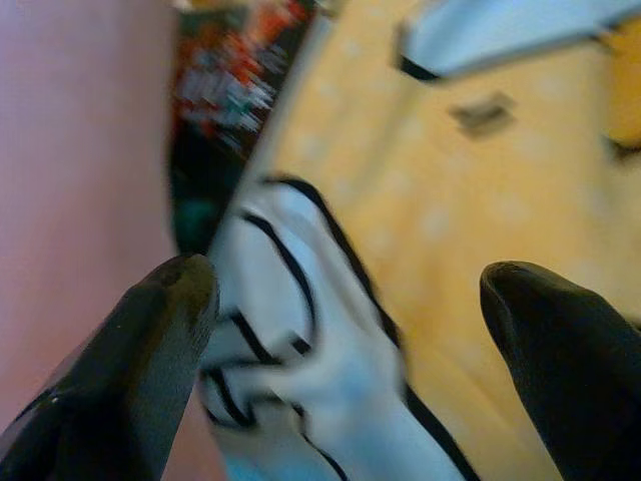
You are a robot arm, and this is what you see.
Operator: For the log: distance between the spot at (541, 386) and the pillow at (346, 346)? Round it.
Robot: Looks like 0.10 m.
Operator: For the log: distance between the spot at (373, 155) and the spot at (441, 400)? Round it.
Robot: Looks like 0.11 m.
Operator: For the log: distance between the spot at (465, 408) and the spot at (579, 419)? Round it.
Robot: Looks like 0.08 m.
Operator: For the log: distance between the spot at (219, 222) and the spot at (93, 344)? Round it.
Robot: Looks like 0.17 m.
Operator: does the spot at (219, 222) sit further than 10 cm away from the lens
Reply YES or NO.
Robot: YES
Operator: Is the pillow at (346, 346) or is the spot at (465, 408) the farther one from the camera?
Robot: The pillow at (346, 346) sits farther back.
